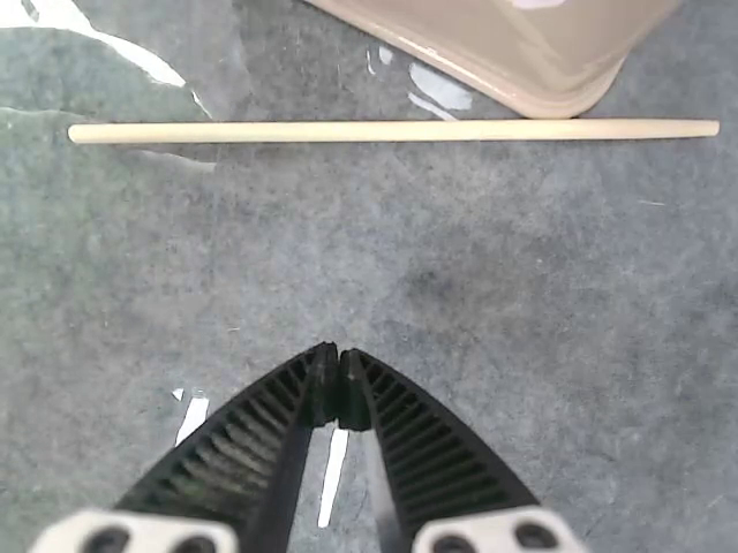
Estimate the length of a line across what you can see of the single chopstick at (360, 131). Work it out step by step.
Real size ≈ 19.7 cm
Opposite edges: (68, 134), (718, 128)
Apparent size = sqrt((718 - 68)^2 + (134 - 128)^2) = 650 px
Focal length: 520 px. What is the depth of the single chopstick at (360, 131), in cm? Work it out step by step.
Distance = focal length * real size / apparent size = 520 * 19.7 / 650 = 15.8 cm
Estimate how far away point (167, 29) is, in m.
0.168
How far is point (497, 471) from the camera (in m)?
0.089
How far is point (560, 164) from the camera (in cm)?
15.6
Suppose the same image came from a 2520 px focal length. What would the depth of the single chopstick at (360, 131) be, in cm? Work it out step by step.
Distance = focal length * real size / apparent size = 2520 * 19.7 / 650 = 76.4 cm
